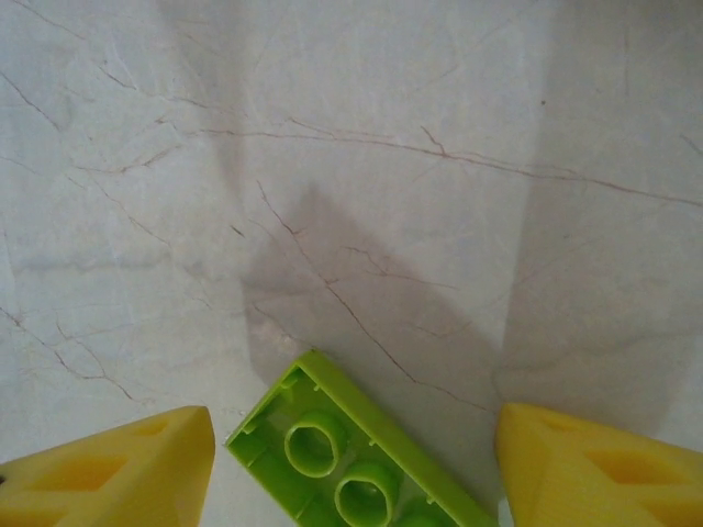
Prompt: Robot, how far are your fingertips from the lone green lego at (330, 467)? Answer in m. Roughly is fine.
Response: About 0.01 meters

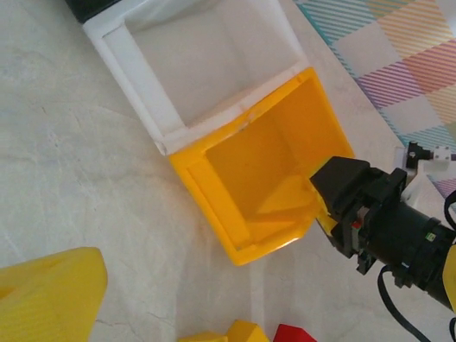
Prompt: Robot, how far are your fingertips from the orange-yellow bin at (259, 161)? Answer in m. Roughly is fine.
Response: About 0.30 meters

